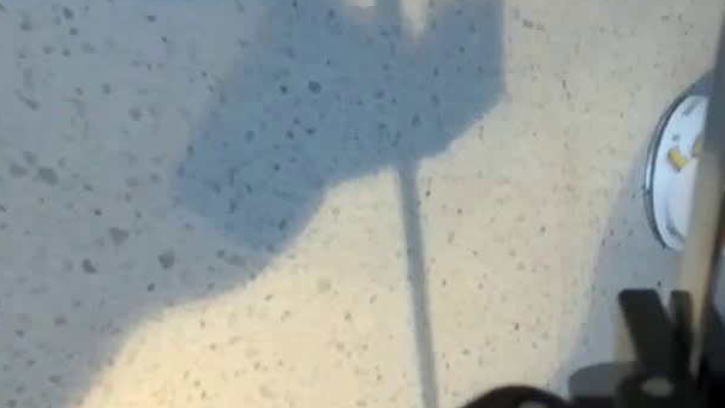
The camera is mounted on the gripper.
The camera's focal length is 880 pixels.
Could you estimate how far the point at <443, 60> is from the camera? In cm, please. 27.9 cm
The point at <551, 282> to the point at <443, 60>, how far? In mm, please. 103 mm
